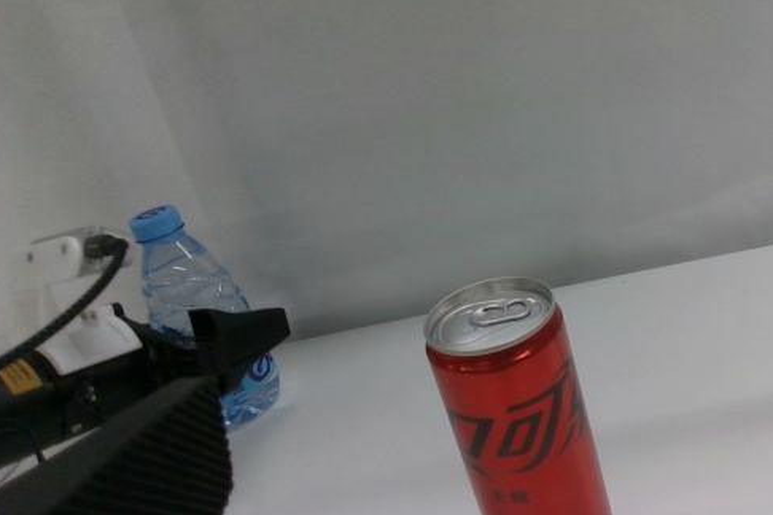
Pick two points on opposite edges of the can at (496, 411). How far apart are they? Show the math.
True size ≈ 5.1 cm
Edge pixels: (451, 422), (579, 391)
Apparent size = sqrt((579 - 451)^2 + (422 - 391)^2) = 132 px
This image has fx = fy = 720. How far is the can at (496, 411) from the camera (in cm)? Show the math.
Distance = focal length * true size / apparent size = 720 * 5.1 / 132 = 27.8 cm
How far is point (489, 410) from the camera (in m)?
0.261
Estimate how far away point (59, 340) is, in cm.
40.9
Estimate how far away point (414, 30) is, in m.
0.548
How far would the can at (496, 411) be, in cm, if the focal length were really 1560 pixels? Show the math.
Distance = focal length * true size / apparent size = 1560 * 5.1 / 132 = 60.3 cm
